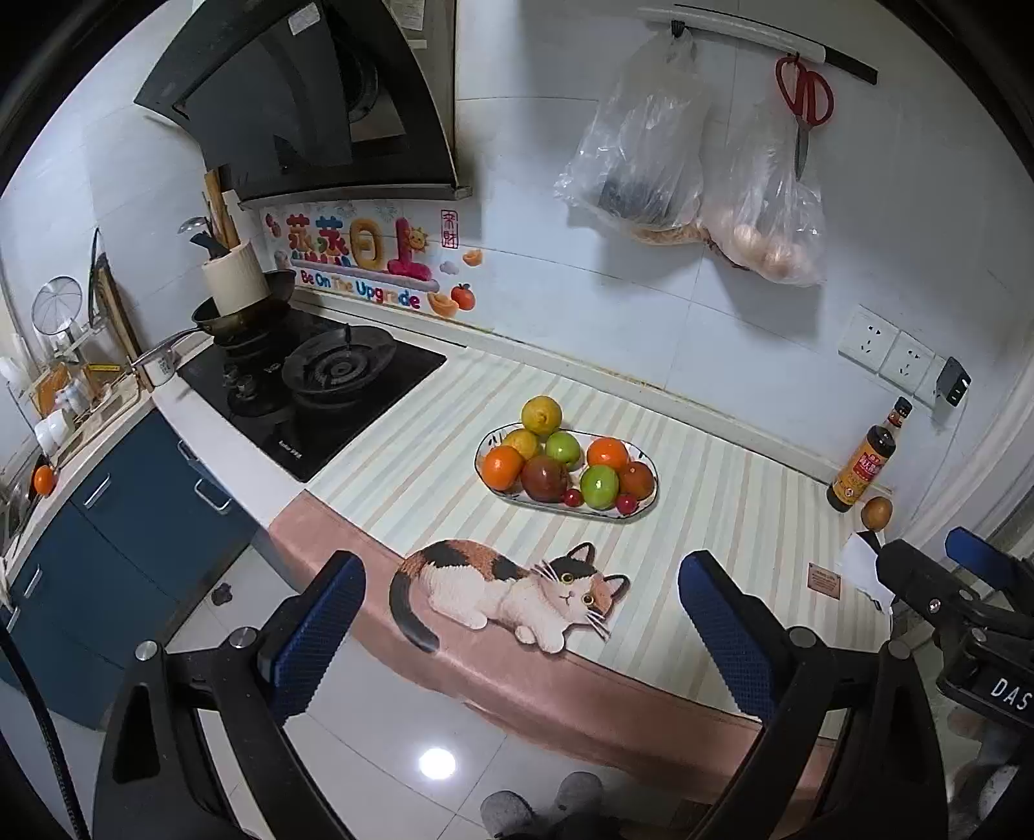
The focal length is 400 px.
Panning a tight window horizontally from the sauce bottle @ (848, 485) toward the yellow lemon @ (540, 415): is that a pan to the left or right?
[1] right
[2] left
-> 2
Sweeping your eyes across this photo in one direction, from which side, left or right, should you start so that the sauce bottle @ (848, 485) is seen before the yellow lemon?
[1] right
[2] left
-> 1
